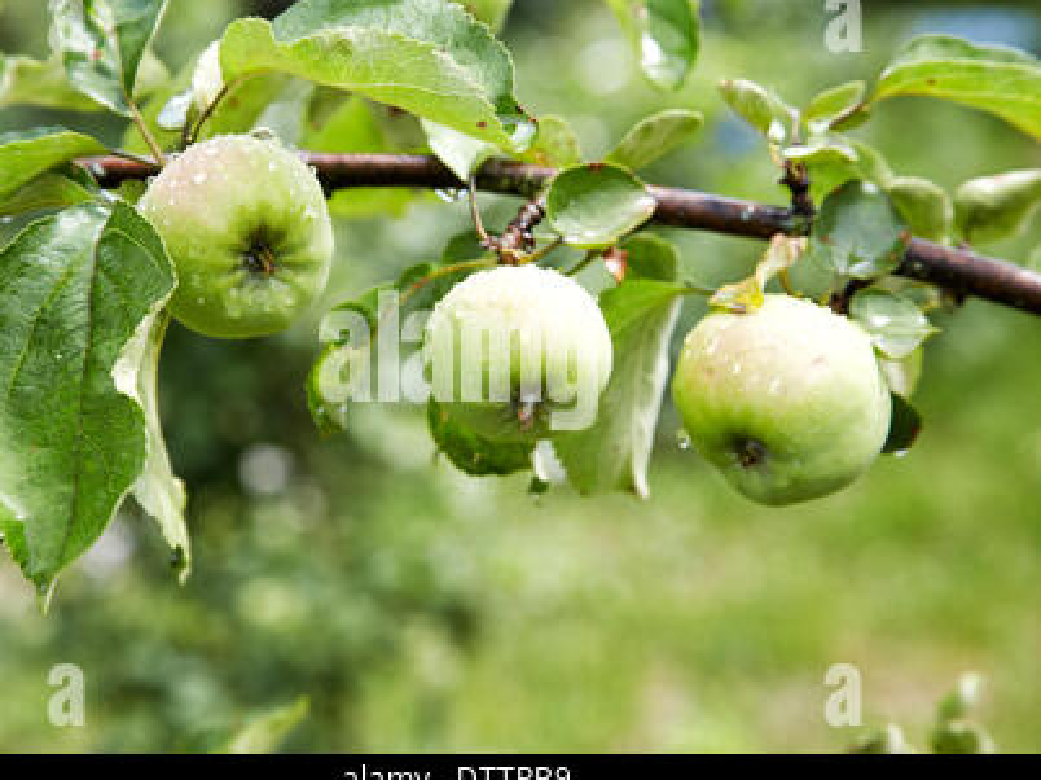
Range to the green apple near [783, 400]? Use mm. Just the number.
411
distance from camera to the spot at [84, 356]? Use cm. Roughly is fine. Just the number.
37
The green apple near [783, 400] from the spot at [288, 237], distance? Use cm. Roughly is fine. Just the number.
12
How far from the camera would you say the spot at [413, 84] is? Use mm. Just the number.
381
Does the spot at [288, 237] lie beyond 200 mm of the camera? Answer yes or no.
yes
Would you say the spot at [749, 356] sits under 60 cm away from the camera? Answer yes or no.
yes
